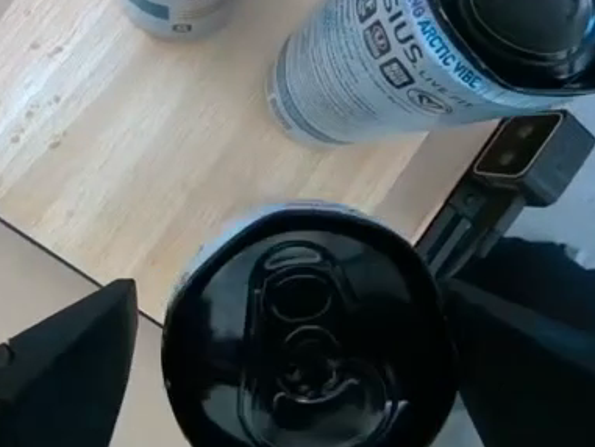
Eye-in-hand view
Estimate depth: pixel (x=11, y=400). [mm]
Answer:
56 millimetres
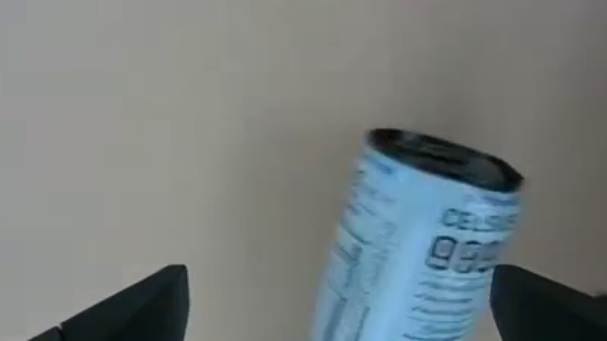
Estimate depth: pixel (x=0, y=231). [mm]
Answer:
197 millimetres
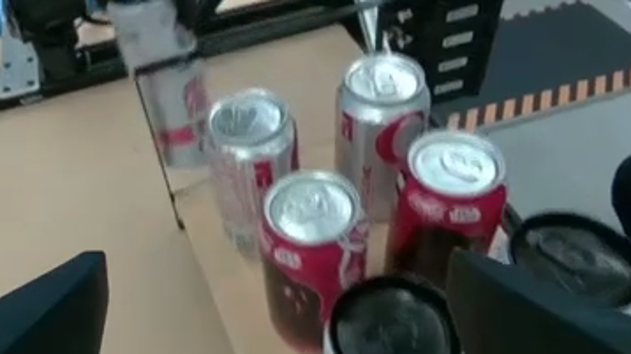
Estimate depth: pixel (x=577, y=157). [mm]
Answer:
1696 millimetres
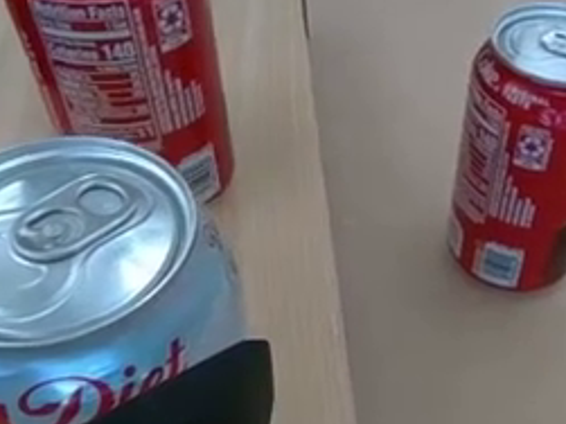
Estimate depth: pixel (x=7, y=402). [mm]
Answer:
152 millimetres
